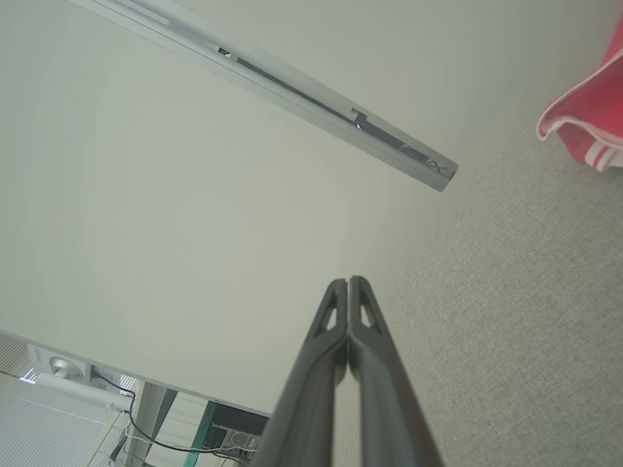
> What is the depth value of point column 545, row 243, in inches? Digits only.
8.0
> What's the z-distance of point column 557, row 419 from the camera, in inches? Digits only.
5.8
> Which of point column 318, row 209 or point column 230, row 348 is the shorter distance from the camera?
point column 318, row 209
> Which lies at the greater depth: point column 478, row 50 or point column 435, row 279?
point column 478, row 50
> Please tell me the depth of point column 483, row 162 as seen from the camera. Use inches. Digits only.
13.6
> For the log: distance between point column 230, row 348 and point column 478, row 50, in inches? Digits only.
38.6
